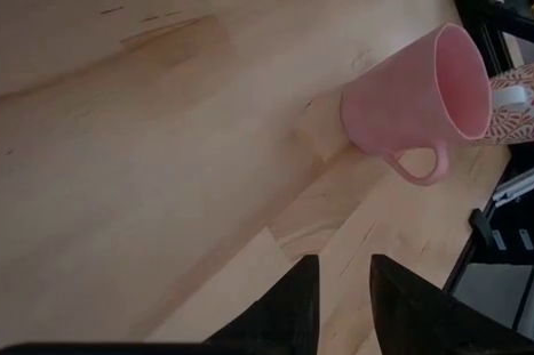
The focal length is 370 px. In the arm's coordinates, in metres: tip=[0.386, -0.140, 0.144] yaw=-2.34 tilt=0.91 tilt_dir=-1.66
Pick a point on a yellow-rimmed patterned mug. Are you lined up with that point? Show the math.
Yellow-rimmed patterned mug: at (529, 121)
Where the gripper would land, going straight down: (152, 273)
Gap right in the picture ≈ 0.326 m
Gap up in the picture ≈ 0.154 m
Picture right, in the arm's axes = (cos(yaw), sin(yaw)) = (cos(-2.34), sin(-2.34)) = (-0.696, -0.718)
Picture up, in the arm's axes = (-sin(yaw), cos(yaw)) = (0.718, -0.696)
Move = gap right · picture right + gap up · picture up = 0.326 · (-0.696, -0.718) + 0.154 · (0.718, -0.696) = (-0.116, -0.341) m
Target = tip + move = (0.386, -0.140) + (-0.116, -0.341) = (0.270, -0.481) m
Distance to move = √((-0.116)² + (-0.341)²) = 0.360 m
Lined up (within 0.02 m)? 0.360 ≥ 0.02, so no
